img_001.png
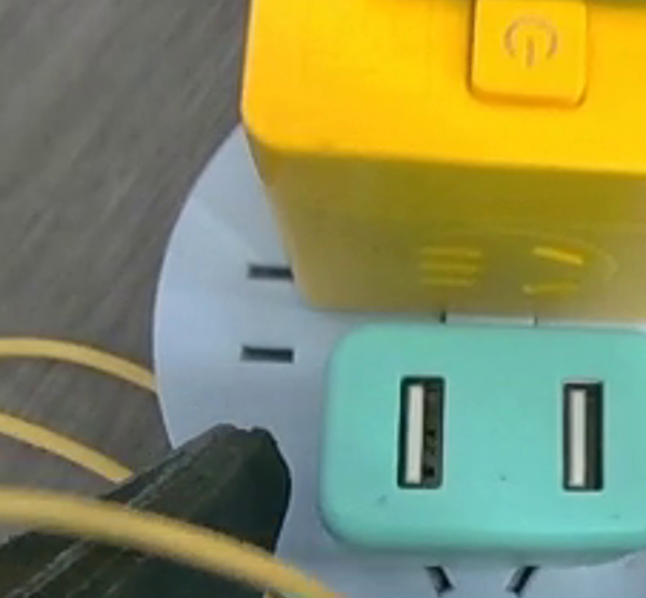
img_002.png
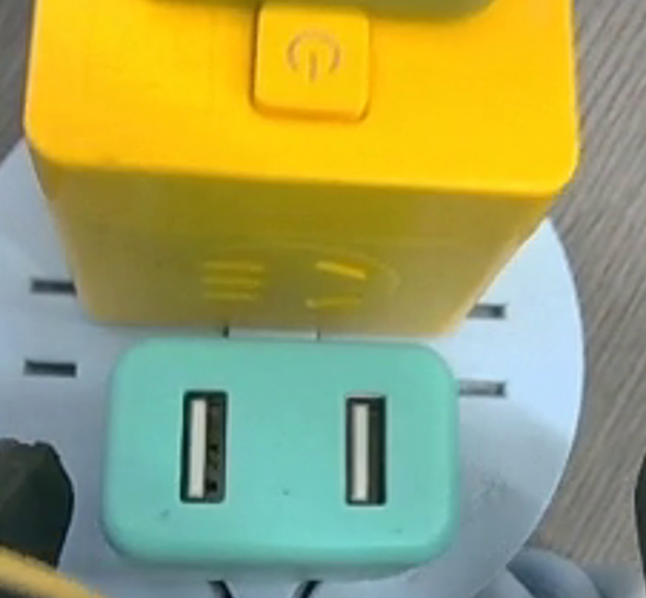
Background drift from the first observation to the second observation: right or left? left
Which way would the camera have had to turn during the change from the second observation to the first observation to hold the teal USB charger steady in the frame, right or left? right
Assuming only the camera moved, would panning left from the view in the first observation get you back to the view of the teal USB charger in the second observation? no
